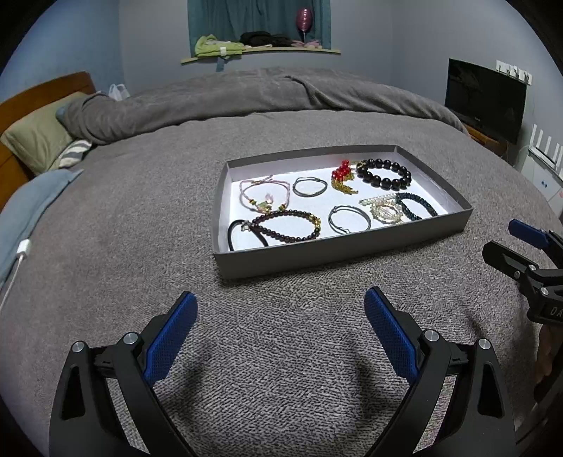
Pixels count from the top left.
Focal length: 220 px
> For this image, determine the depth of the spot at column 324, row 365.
12.3 centimetres
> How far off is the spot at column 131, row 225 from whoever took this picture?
25.5 centimetres
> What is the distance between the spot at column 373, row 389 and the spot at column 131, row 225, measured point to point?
33.2 centimetres
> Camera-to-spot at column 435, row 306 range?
14.2 centimetres
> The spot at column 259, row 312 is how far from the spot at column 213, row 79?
122.5 centimetres
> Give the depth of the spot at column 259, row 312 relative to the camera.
16.0 centimetres
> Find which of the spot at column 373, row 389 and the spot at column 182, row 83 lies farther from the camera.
the spot at column 182, row 83
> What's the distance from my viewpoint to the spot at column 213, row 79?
92.2 centimetres
